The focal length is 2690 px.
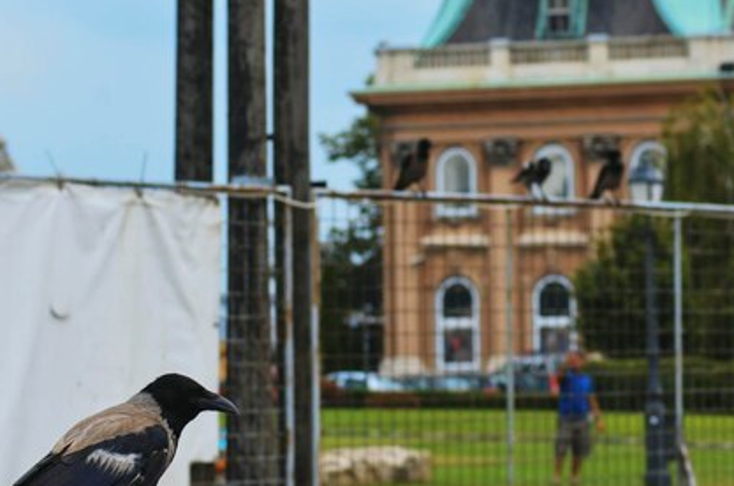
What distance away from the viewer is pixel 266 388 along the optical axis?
10659mm

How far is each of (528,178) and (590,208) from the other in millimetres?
3757

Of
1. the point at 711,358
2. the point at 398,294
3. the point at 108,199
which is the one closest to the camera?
the point at 108,199

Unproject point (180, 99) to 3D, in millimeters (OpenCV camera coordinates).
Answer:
(-781, -601, 11305)

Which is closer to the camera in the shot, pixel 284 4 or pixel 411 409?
pixel 284 4

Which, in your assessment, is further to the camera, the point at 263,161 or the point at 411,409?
the point at 411,409

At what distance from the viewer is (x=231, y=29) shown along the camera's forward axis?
1073 centimetres

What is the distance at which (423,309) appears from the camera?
1259 centimetres

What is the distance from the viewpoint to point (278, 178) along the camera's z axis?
10806mm

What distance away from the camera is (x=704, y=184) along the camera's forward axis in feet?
238

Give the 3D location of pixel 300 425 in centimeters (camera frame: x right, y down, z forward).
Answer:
(-27, 73, 1077)

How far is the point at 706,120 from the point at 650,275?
5639 cm

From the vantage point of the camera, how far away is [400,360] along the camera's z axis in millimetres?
14186

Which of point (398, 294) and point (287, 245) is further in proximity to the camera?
point (398, 294)

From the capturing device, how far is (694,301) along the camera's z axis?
1442 inches

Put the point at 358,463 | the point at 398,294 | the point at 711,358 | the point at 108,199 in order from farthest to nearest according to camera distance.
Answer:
the point at 358,463
the point at 711,358
the point at 398,294
the point at 108,199

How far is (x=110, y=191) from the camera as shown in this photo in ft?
33.1

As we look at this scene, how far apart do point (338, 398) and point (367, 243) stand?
4767 millimetres

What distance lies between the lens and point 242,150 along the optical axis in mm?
10746

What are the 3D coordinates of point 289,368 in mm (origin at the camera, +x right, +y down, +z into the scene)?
(-307, 499, 10703)

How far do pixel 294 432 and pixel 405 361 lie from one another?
223 cm

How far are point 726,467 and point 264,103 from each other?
14414 millimetres

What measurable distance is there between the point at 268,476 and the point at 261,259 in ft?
2.80
